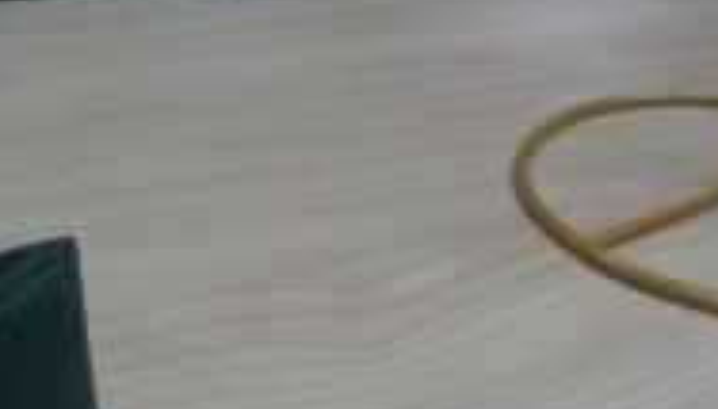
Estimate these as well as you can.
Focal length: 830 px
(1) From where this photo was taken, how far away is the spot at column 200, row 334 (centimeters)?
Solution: Roughly 21.7 cm
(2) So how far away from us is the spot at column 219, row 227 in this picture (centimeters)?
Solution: Roughly 26.5 cm
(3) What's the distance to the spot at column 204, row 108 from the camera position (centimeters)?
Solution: Roughly 35.3 cm
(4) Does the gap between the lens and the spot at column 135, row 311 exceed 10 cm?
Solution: Yes
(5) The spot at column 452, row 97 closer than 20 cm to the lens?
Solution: No
